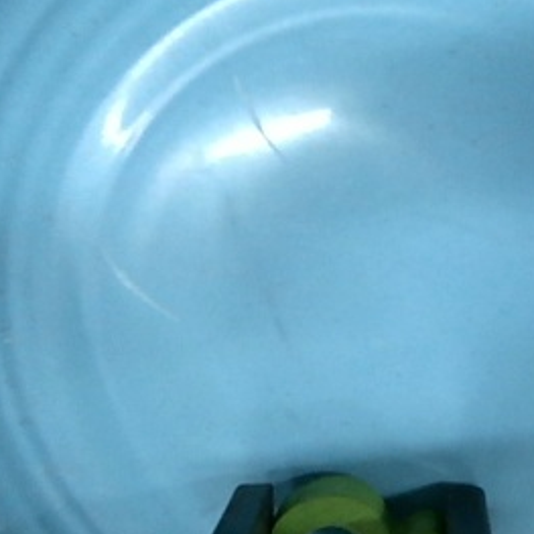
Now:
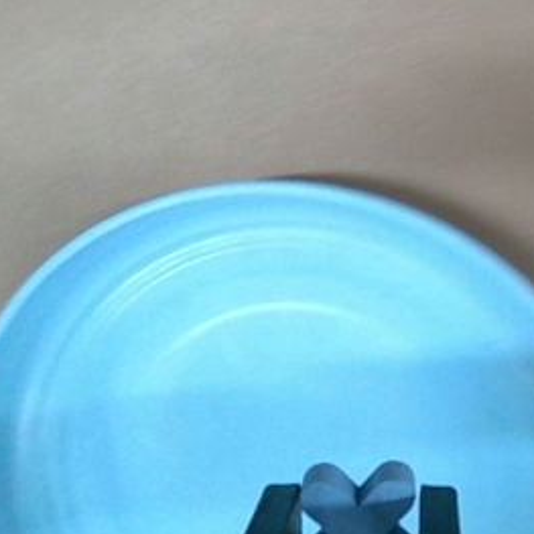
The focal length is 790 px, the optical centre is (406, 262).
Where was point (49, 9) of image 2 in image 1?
out of view
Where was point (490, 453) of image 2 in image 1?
out of view
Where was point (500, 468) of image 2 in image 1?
out of view
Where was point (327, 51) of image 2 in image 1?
out of view
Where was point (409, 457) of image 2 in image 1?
out of view
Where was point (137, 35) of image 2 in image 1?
out of view
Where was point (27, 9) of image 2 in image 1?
out of view
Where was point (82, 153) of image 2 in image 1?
out of view
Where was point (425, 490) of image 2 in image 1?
on the gripper
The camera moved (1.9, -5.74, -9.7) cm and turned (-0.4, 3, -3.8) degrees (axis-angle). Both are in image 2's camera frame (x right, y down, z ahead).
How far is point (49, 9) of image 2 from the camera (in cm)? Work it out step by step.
Match in image 1: out of view, so can't triangulate
Depth by eye ≈ 22.7 cm
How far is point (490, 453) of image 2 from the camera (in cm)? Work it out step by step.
Match in image 1: out of view, so can't triangulate
Depth by eye ≈ 23.9 cm
